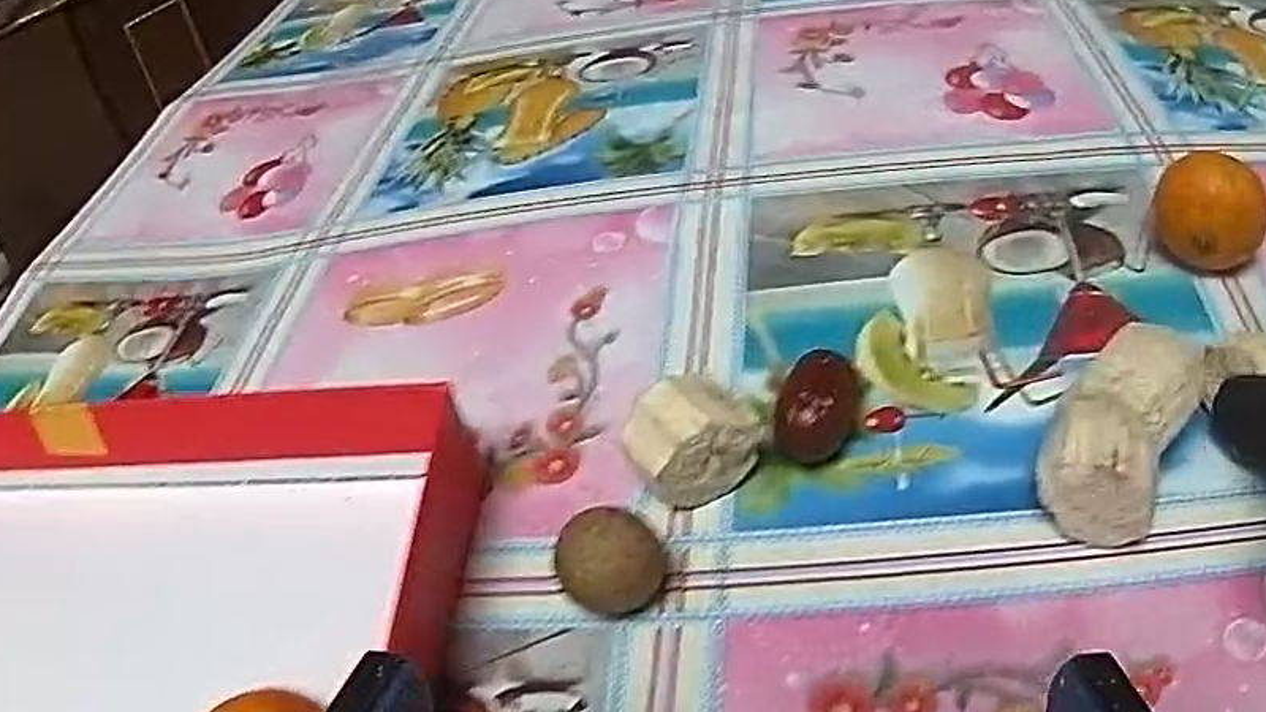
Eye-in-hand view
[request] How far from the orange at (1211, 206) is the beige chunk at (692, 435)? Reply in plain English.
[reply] About 144 millimetres.
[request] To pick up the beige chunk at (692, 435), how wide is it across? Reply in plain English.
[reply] The beige chunk at (692, 435): about 28 millimetres.
